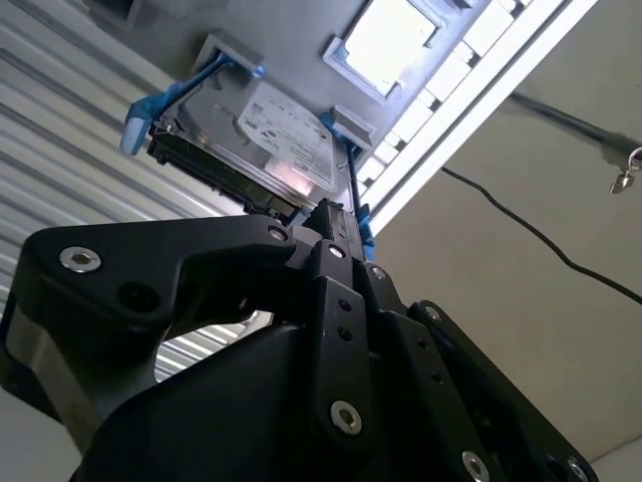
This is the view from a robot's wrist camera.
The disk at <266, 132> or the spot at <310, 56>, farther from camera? the spot at <310, 56>
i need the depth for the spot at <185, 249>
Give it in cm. 8.6 cm
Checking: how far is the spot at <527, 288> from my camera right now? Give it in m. 1.463 m
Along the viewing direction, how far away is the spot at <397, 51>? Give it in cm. 26.8 cm
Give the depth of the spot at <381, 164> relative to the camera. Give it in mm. 331 mm
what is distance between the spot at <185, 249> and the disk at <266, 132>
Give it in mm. 134 mm
